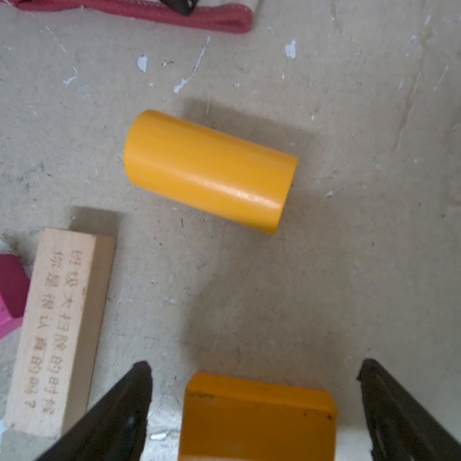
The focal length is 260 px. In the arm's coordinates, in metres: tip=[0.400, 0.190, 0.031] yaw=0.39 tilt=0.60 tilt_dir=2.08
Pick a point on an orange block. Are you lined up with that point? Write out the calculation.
Orange block: at (257, 419)
Going straight down, the gripper lands at: (254, 360)
Offset right in the picture: about 0.002 m
Offset up in the picture: about -0.016 m
Picture right, in the arm's axes = (cos(yaw), sin(yaw)) = (cos(0.39), sin(0.39)) = (0.925, 0.380)
Picture up, in the arm's axes = (-sin(yaw), cos(yaw)) = (-0.380, 0.925)
Move = offset right * picture right + offset up * picture up = 0.002 * (0.925, 0.380) + (-0.016) * (-0.380, 0.925) = (0.008, -0.014) m
Goal = tip + move = (0.400, 0.190) + (0.008, -0.014) = (0.408, 0.176) m
Distance to move = sqrt(0.008^2 + (-0.014)^2) = 0.016 m
Lined up (within 0.02 m)? 0.016 < 0.02, so yes
